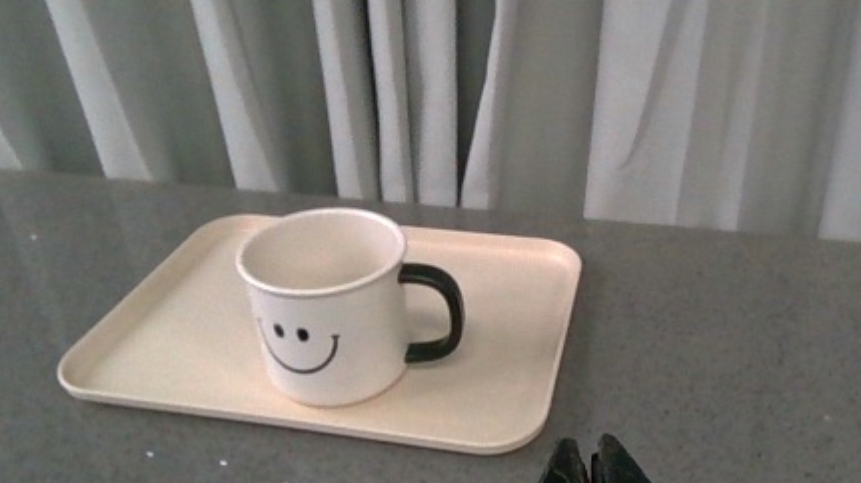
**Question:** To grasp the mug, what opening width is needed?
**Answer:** That'd be about 0.108 metres.

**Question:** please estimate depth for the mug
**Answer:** The depth is 0.426 metres.

